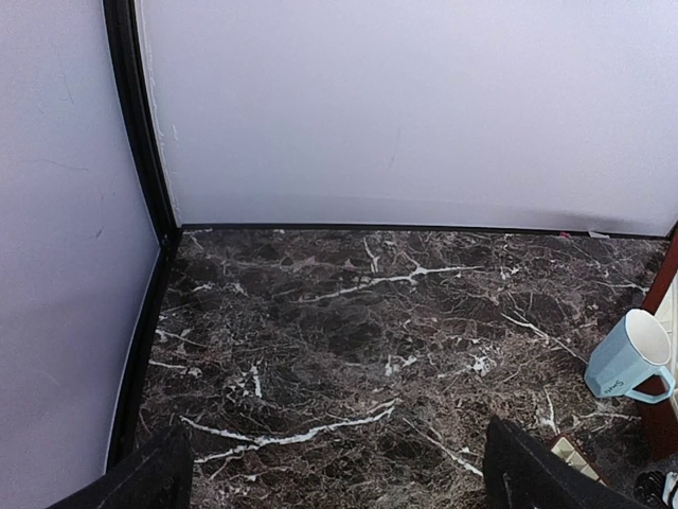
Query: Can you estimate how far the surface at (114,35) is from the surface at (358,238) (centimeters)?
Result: About 43.9 cm apart.
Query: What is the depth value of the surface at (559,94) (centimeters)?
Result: The camera is 43.9 cm from the surface at (559,94).
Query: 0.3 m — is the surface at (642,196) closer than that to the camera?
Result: no
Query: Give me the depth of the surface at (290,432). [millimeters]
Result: Estimated at 339 mm.
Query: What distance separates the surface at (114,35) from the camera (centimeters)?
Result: Looks like 32.0 cm.
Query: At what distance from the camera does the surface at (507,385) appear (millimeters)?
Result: I'd estimate 385 mm.
